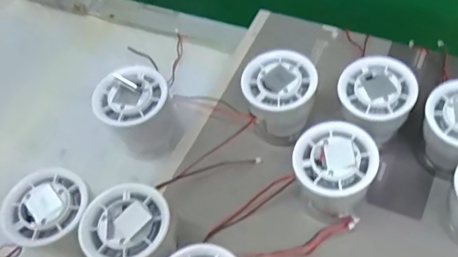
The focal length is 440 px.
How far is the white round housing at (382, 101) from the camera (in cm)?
34.8
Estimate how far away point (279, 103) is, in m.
0.330
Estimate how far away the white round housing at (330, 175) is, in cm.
32.6
